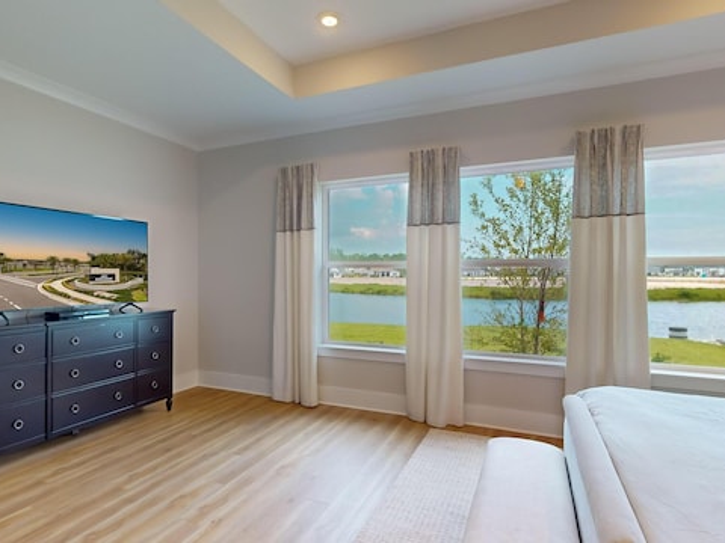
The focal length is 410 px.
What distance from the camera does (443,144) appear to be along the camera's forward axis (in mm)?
3556

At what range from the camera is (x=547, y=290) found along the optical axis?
3.43m

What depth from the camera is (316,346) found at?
3.94 metres

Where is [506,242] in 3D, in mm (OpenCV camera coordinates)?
(1197, -246, 3533)

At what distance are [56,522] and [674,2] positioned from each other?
14.4 ft

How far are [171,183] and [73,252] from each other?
141 cm

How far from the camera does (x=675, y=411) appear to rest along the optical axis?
1.85 metres

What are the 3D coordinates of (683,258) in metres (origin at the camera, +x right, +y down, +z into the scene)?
(2.25, -0.09, 3.05)

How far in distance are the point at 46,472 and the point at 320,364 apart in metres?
2.22

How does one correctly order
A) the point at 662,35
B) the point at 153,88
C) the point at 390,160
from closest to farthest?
the point at 662,35
the point at 153,88
the point at 390,160

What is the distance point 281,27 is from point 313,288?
84.5 inches

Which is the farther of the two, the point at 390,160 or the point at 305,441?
the point at 390,160

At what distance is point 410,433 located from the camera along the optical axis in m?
3.25

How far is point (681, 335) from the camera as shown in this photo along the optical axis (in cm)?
311

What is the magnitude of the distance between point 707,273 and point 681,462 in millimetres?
2262

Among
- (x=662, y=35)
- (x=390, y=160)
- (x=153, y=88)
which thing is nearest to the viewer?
(x=662, y=35)

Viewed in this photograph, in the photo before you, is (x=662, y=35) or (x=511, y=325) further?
(x=511, y=325)

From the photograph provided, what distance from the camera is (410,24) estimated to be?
2861mm

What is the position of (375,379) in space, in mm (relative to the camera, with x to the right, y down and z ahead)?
(107, 992, 3790)

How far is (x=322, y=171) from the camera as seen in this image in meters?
3.95

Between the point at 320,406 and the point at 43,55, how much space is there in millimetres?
3464

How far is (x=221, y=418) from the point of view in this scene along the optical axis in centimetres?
347

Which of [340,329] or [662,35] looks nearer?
[662,35]
